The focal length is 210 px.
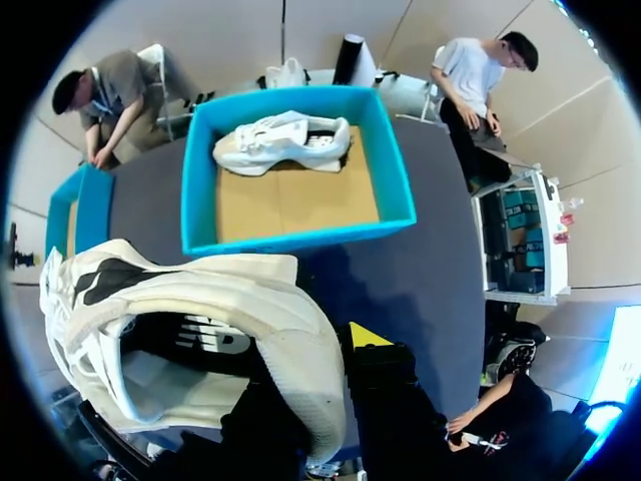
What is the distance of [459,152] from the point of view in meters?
0.948

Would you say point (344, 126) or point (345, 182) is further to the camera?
point (345, 182)

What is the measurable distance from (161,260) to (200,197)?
20.3 cm

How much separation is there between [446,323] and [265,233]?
0.490m

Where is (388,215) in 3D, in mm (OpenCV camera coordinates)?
(107, -61, 410)

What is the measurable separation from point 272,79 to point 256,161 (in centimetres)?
129.4

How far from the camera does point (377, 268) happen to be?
452 millimetres

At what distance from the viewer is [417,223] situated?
48.1 centimetres

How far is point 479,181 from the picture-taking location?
1174mm

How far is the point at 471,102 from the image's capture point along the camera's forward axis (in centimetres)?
81.5

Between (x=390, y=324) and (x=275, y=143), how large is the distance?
440 mm

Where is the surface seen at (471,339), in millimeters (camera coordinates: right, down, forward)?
(402, 272, 481)

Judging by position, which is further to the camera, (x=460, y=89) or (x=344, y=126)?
(x=460, y=89)

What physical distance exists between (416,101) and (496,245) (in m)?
1.442

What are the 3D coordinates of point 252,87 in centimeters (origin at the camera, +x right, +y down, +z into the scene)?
(-65.8, -128.0, 125.0)

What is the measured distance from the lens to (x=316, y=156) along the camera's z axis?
1.263 feet

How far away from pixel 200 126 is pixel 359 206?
1.250 ft

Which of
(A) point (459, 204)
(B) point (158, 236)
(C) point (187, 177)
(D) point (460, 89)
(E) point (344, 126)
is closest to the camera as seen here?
(C) point (187, 177)

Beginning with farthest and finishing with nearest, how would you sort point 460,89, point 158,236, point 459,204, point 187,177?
point 460,89 → point 459,204 → point 158,236 → point 187,177

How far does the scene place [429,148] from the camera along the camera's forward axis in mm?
518

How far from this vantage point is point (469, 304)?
1.604ft

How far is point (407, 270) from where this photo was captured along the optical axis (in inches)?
18.26

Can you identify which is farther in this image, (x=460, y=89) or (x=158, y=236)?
(x=460, y=89)
